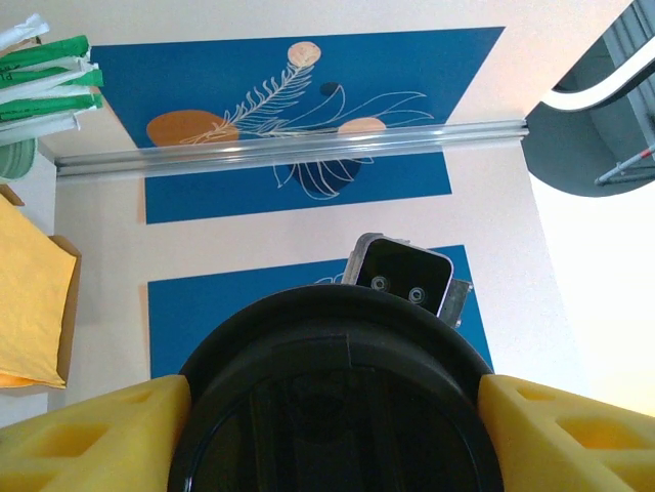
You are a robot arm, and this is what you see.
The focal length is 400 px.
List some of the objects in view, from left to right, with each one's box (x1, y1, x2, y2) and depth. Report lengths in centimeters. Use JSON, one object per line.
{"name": "green and white packet", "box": [0, 35, 90, 73], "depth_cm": 33.8}
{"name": "green and white packet", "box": [0, 13, 49, 51], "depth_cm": 30.5}
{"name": "green and white packet", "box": [0, 94, 102, 122], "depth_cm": 33.8}
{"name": "green cup", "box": [0, 139, 37, 184], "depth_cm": 34.8}
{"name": "green and white packet", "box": [0, 110, 87, 146], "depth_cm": 34.7}
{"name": "green and white packet", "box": [0, 58, 103, 89], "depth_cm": 35.3}
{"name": "clear plastic strip", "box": [55, 120, 528, 176], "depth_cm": 82.1}

